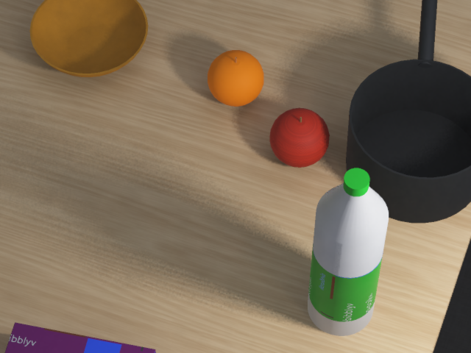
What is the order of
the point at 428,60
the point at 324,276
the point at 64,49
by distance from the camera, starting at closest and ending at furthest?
the point at 324,276 < the point at 428,60 < the point at 64,49

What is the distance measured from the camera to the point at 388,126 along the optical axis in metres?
2.217

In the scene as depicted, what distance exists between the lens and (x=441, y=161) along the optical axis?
2.184m

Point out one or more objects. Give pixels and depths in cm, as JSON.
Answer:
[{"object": "bottle", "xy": [346, 255], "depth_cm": 186.1}, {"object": "pot", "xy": [415, 132], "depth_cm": 221.1}]

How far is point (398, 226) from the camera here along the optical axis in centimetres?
212.8

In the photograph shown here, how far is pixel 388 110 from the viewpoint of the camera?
222.5 cm

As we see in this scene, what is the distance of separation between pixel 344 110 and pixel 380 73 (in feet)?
0.381

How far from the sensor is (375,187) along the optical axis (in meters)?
2.095

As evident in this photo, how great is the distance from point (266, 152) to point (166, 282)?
0.825 feet

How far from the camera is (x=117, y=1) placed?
231.2cm

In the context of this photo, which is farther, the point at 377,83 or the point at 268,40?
the point at 268,40

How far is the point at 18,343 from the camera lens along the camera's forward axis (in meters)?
1.985

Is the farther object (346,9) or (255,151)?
(346,9)

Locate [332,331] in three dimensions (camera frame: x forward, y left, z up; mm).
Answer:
(2027, -127, -203)

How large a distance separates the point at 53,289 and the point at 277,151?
363mm

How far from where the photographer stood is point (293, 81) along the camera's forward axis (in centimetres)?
226.5

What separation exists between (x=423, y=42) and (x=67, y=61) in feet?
1.723

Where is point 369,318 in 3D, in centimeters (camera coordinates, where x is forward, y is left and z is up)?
(203.2, -17.6, -18.6)
